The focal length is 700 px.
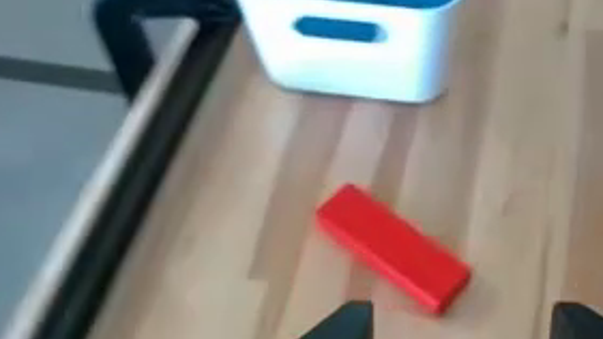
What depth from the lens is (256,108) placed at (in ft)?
1.536

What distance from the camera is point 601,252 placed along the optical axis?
1.193 ft

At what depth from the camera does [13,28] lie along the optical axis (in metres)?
1.983

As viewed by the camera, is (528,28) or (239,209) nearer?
(239,209)

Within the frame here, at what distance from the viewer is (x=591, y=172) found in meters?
0.398

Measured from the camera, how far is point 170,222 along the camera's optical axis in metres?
0.419

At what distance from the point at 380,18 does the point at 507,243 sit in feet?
0.481

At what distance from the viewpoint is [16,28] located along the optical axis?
1981 millimetres

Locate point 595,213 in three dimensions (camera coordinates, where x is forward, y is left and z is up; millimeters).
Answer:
(380, -170, -25)

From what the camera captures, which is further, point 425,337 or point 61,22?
point 61,22

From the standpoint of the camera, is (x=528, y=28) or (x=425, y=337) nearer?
(x=425, y=337)

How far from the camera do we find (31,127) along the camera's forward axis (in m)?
1.739

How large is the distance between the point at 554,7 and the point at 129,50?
0.307 meters

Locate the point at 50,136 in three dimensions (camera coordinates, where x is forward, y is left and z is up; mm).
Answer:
(1715, 567, 72)

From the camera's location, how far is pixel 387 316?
0.360 metres

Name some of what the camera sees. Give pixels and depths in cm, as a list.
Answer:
- red bar (389, 245): 37.1 cm

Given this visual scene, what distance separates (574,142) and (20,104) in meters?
1.620

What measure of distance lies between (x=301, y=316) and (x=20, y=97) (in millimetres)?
1612
